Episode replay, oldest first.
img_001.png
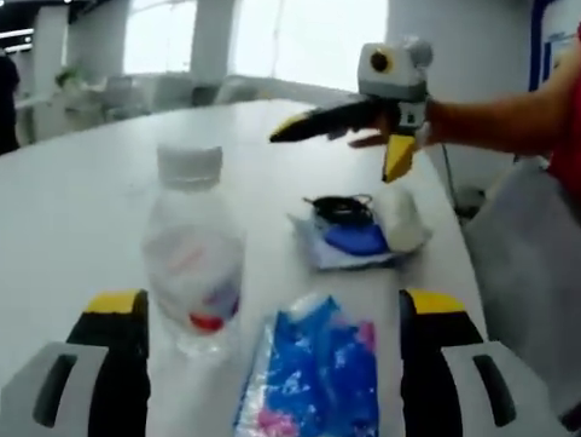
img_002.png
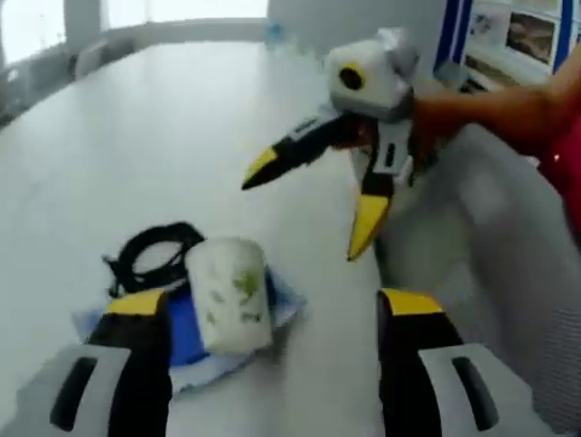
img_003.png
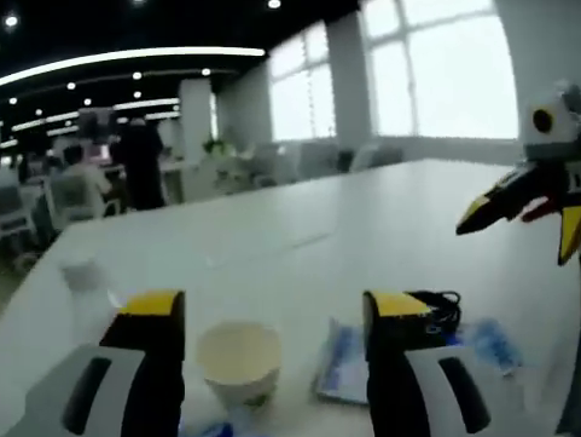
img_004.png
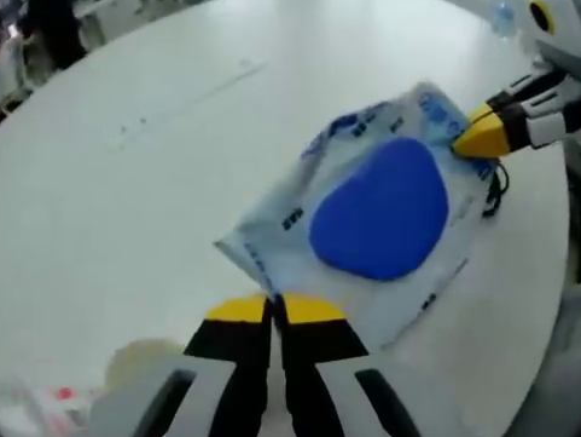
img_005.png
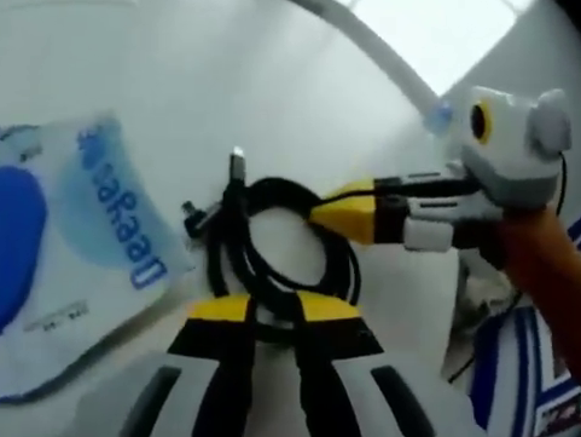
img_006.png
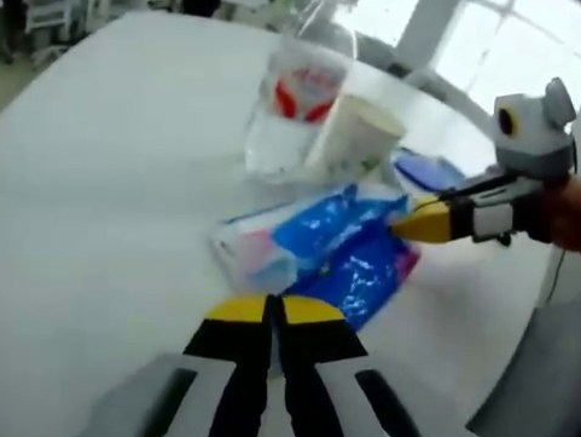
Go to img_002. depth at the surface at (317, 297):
0.260 m
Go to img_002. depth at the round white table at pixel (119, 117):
0.498 m
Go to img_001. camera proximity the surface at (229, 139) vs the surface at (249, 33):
the surface at (229, 139)
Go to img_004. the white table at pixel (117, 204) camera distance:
0.236 m
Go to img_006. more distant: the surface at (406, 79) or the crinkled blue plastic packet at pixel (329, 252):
the surface at (406, 79)
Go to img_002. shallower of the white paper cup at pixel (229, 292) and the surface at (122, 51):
the white paper cup at pixel (229, 292)
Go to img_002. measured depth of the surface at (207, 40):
1.799 m
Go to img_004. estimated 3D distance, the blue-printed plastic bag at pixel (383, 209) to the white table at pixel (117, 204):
0.261 m
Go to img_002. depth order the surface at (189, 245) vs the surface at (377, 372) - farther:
the surface at (189, 245)
